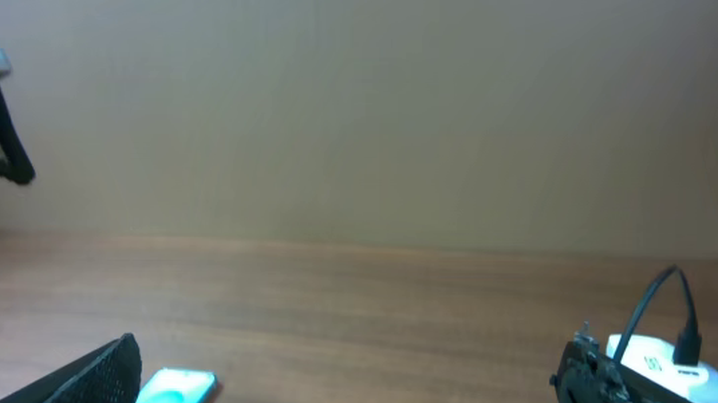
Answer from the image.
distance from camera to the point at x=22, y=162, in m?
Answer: Somewhere near 0.314 metres.
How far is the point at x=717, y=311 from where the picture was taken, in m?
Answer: 0.480 metres or so.
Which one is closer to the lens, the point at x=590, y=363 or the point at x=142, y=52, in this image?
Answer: Looks like the point at x=590, y=363.
